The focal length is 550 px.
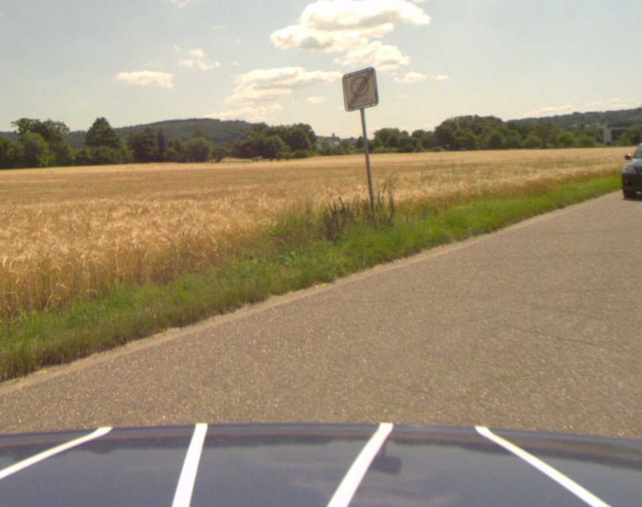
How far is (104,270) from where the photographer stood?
629 centimetres

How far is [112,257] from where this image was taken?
22.3ft

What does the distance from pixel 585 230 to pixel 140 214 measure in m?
8.36

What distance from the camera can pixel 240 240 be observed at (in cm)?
841

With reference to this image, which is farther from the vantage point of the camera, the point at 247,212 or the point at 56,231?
the point at 247,212

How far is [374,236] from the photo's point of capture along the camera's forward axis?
931 cm

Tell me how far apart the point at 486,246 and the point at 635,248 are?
6.83ft

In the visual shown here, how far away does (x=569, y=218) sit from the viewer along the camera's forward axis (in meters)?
13.5

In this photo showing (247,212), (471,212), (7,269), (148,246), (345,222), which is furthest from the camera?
(471,212)

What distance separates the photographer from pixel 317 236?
377 inches

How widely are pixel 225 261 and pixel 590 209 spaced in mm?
10864

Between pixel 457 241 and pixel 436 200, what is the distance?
160 inches

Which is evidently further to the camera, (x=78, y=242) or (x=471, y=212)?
(x=471, y=212)

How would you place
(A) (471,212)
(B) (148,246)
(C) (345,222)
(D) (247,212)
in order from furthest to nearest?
(A) (471,212) → (D) (247,212) → (C) (345,222) → (B) (148,246)

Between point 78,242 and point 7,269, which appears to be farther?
point 78,242

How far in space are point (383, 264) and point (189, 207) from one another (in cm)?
531

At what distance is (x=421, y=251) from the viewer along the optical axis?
8535mm

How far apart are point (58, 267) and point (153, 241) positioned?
168 centimetres

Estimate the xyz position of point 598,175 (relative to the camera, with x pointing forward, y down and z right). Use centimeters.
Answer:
(2356, -320, 1022)

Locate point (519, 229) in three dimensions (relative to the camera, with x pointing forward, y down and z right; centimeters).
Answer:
(1161, -56, 361)

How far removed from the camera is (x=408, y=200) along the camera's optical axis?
1262 centimetres

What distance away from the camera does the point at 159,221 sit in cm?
889

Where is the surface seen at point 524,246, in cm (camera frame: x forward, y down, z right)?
(984, -19, 310)
